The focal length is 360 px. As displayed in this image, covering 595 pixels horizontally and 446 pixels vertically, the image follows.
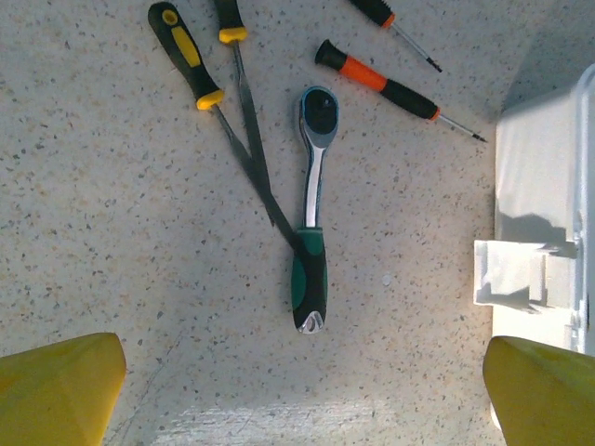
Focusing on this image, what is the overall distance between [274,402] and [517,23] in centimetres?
34.0

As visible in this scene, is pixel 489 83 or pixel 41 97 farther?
pixel 489 83

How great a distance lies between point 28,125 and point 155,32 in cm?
8.6

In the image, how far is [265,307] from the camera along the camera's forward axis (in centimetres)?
22.9

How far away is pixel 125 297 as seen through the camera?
20.6 centimetres

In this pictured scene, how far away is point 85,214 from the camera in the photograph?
200 mm

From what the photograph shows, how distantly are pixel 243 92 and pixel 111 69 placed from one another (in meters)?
0.07

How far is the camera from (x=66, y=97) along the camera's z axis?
0.20 m

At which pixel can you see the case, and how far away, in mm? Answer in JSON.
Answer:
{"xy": [539, 214], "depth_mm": 238}

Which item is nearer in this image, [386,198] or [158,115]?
[158,115]

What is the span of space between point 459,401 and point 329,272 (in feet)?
0.49

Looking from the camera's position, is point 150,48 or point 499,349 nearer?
point 499,349

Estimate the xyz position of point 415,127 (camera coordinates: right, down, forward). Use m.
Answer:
(0.085, -0.068, 0.260)

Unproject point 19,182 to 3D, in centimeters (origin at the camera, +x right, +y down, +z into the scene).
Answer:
(-14.8, -2.1, 19.1)

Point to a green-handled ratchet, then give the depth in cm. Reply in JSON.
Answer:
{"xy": [311, 218], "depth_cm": 22.9}

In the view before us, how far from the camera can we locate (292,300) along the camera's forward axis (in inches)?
8.76

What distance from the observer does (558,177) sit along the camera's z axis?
225mm

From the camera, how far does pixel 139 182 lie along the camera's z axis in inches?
8.18

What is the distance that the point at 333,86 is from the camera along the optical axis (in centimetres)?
24.2
